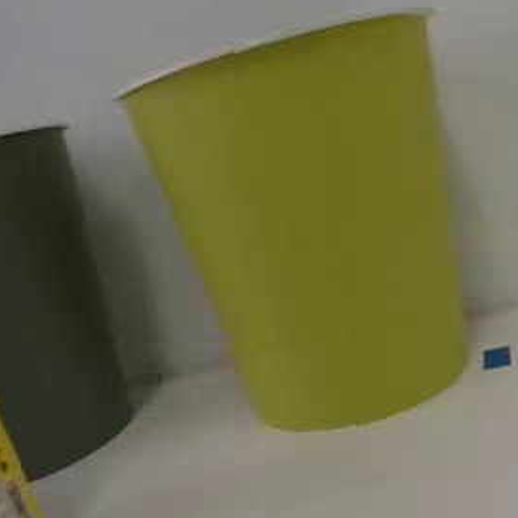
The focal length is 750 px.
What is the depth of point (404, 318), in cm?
46.1
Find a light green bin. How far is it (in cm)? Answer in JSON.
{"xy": [317, 204], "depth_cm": 42.5}
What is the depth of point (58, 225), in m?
0.531
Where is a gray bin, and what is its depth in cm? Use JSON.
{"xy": [10, 235], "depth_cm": 49.2}
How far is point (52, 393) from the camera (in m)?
0.525
